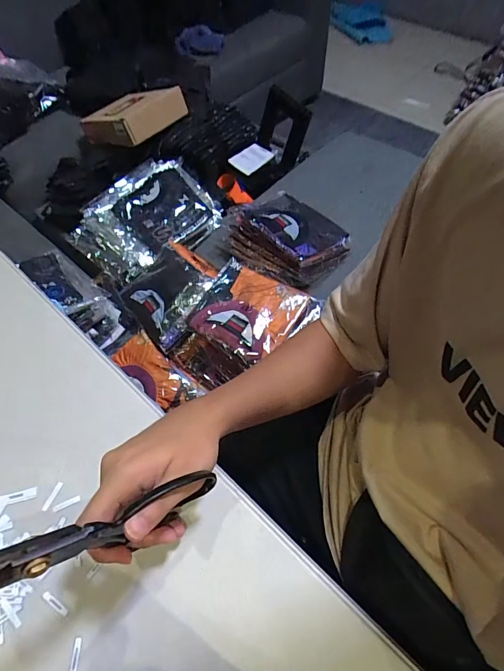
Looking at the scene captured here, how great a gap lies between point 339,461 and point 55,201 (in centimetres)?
109.9

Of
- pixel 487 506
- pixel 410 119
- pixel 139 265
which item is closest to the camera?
pixel 487 506

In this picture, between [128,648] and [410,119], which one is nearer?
[128,648]

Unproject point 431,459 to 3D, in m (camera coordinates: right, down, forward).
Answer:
(0.185, 0.128, 0.394)

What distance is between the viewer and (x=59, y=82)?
1.360m

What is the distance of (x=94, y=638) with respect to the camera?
0.308 meters

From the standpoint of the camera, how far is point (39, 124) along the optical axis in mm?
1254

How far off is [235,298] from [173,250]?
0.646ft

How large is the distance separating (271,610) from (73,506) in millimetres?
200

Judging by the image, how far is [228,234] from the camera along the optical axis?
36.90 inches

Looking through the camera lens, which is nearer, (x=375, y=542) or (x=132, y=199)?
(x=375, y=542)

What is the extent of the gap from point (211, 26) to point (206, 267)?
1.260 metres

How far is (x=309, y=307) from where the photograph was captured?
768 mm

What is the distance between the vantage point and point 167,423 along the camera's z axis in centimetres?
34.7

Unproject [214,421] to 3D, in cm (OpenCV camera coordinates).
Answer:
(-3.4, 7.9, 34.9)

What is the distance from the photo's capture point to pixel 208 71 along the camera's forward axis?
1.550 metres

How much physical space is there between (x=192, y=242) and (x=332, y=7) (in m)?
1.869

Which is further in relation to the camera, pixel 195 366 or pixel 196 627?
pixel 195 366

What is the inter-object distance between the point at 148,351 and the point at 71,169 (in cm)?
73.3

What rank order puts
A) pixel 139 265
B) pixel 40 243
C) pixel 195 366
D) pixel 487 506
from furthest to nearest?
pixel 40 243, pixel 139 265, pixel 195 366, pixel 487 506

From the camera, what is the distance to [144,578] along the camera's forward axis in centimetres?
32.7

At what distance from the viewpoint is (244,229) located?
914mm

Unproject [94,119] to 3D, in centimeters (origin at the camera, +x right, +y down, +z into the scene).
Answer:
(-47.8, -65.7, 115.7)
